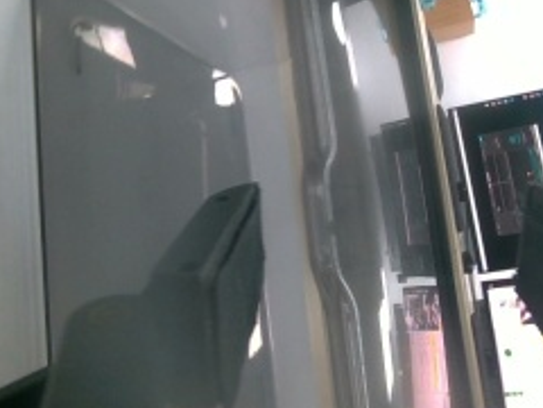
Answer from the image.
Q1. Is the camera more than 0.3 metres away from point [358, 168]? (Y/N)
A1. N

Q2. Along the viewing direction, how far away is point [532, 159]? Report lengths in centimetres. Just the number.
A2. 159.6

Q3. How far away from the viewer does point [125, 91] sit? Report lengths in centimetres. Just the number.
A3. 22.6

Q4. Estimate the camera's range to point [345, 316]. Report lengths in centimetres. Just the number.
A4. 13.0

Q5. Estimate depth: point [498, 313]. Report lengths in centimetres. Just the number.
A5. 159.3

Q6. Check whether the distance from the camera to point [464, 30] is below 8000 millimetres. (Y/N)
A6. Y

